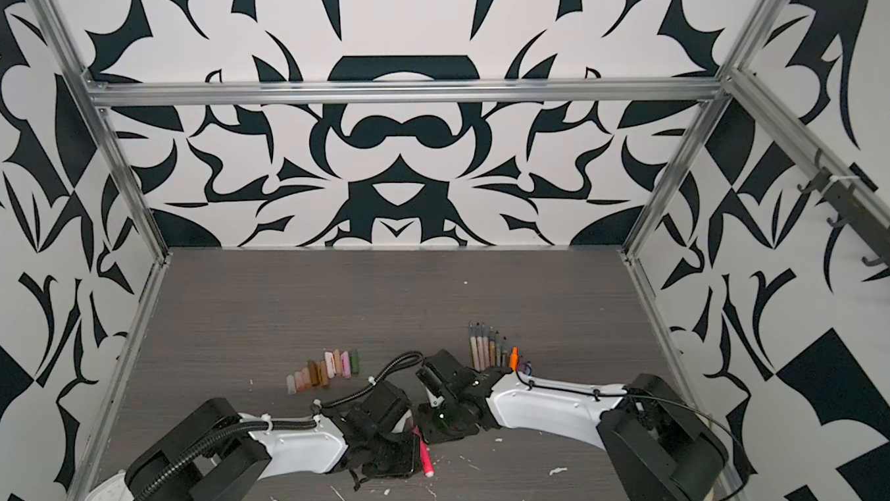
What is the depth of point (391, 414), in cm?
73.5
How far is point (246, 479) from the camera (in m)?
0.48
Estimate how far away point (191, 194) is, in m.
1.15
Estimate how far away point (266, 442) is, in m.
0.51
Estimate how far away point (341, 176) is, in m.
1.13
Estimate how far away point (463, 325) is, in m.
1.08
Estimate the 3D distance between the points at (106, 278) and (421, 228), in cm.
71.8
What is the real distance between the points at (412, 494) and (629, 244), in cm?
84.1
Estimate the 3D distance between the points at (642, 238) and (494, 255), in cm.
35.8
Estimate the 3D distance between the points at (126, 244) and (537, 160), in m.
0.94
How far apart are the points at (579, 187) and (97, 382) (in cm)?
112.9
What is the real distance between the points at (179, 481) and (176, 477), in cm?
0.5
